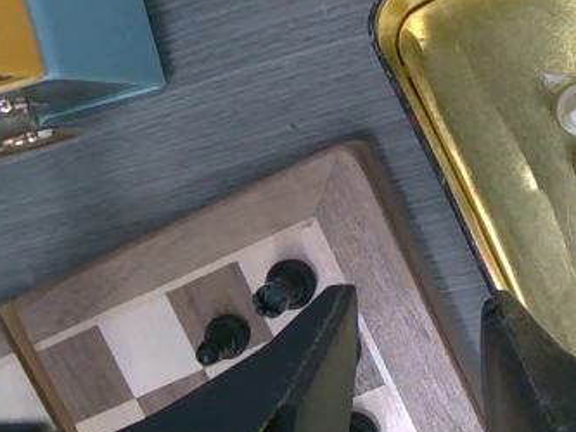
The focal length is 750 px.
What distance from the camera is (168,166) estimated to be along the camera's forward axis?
302mm

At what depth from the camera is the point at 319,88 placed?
0.914ft

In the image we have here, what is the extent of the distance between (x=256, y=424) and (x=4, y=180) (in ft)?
0.881

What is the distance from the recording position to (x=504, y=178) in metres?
0.259

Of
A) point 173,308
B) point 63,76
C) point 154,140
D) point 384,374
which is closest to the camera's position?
point 63,76

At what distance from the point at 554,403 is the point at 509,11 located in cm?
19.7

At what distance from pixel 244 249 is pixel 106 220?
7.1cm

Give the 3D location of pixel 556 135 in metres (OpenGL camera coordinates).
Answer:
(0.094, 0.028, -0.251)

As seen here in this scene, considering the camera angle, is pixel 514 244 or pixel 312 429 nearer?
pixel 312 429

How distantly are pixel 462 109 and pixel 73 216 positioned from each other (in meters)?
0.161

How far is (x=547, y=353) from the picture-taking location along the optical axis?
0.328ft

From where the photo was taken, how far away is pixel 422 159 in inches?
10.66

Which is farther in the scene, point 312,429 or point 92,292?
point 92,292

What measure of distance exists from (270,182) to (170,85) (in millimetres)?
62

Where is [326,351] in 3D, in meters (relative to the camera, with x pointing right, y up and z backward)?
(0.006, -0.019, -0.106)

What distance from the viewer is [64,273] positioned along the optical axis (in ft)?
0.965

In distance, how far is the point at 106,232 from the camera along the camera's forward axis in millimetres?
314

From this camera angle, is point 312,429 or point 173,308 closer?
point 312,429

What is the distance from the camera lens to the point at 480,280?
269 millimetres

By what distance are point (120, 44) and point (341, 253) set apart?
10.2cm

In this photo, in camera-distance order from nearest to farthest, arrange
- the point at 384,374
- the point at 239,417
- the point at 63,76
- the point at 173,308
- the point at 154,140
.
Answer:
the point at 239,417, the point at 63,76, the point at 384,374, the point at 173,308, the point at 154,140

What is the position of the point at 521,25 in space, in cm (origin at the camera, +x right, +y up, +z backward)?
(8.1, 6.6, -24.9)

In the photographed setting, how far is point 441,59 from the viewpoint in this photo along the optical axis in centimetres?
25.9
